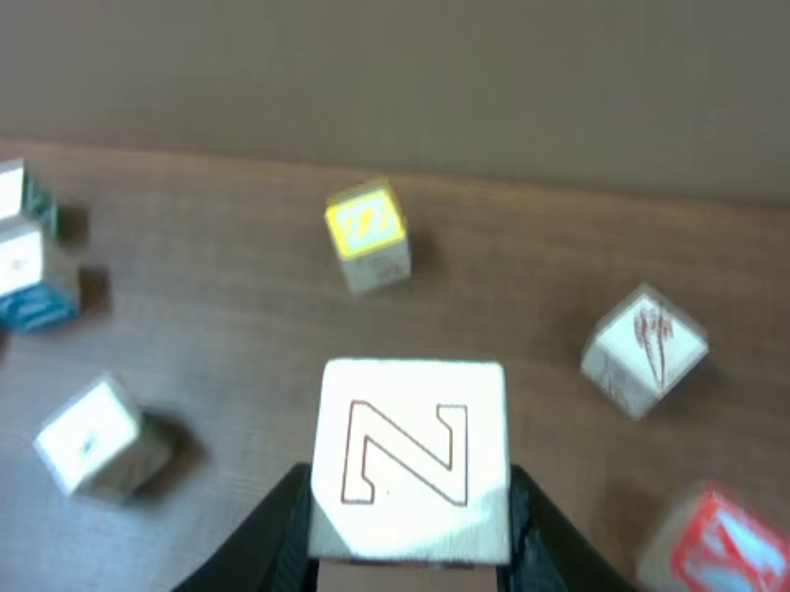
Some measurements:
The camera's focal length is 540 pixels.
A grasp on the yellow-faced cube at pixel (366, 221) requires a jaw opening of about 3 cm.
In real life, the yellow-faced cube at pixel (366, 221) is about 5 cm long.
Between the yellow-faced cube at pixel (366, 221) and the bird cube at pixel (647, 346), the lens is nearest to the bird cube.
